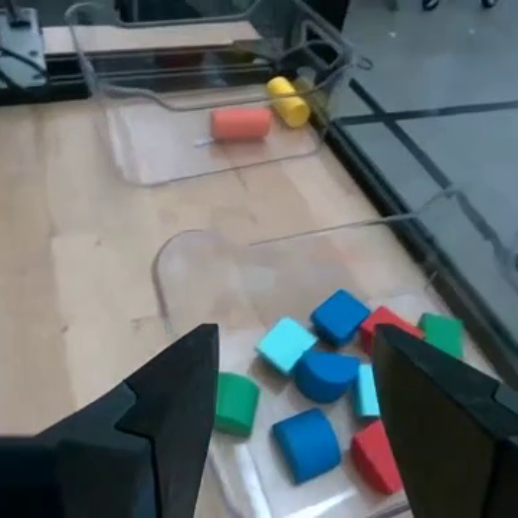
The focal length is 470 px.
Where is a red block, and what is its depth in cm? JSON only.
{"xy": [371, 453], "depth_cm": 27.8}
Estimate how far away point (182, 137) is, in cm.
50.2
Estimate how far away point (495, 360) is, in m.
0.354
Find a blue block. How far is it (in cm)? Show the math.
Position in the image: (304, 436)
Edge pixels: (284, 455), (332, 432)
Span in the image = sqrt((332 - 284)^2 + (455 - 432)^2) = 53 px
Real span ≈ 3.2 cm
Depth = focal length * real span / span in the image = 470 * 3.2 / 53 = 28.4 cm
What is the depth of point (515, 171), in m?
2.103
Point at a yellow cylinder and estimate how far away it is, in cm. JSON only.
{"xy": [292, 108], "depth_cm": 51.9}
